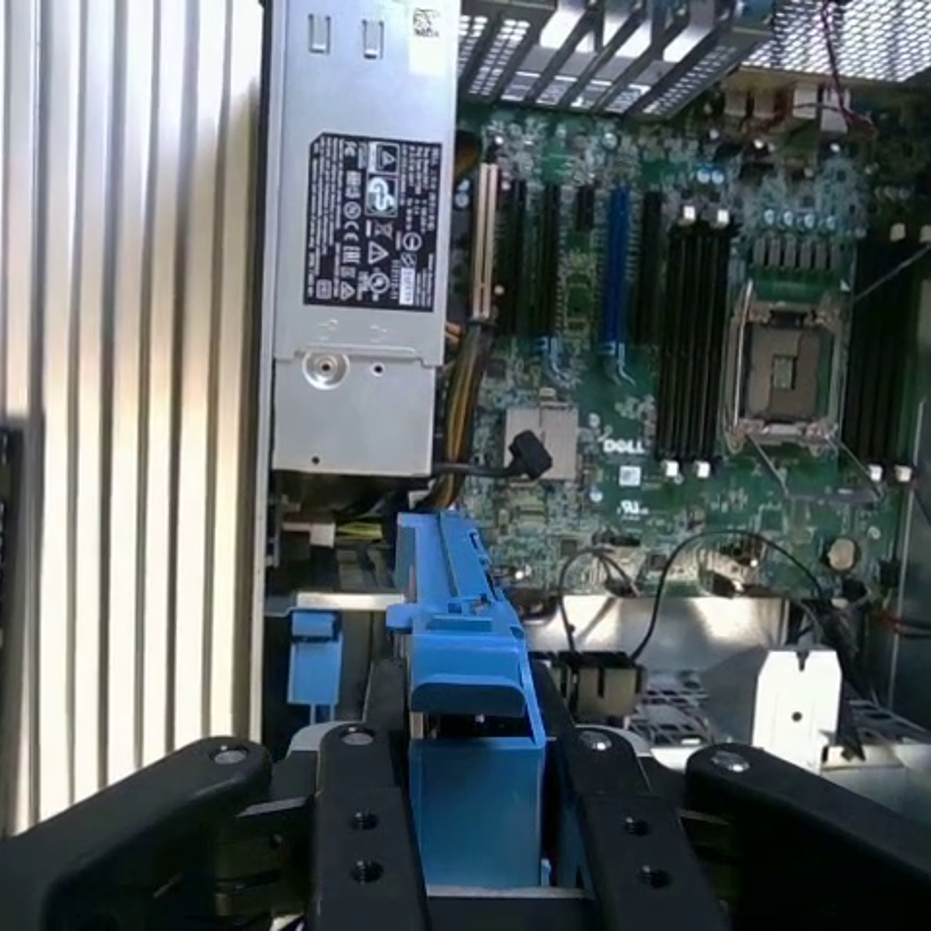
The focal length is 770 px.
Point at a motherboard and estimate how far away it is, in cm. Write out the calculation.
Location: (705, 377)
Edge pixels: (692, 535), (694, 118)
Size in pixels = sqrt((694 - 692)^2 + (535 - 118)^2) = 417 px
Actual size: about 25.4 cm
Distance = focal length * actual size / size in pixels = 770 * 25.4 / 417 = 46.9 cm
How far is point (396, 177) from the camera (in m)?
0.293
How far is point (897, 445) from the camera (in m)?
0.486
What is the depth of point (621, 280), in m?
0.452
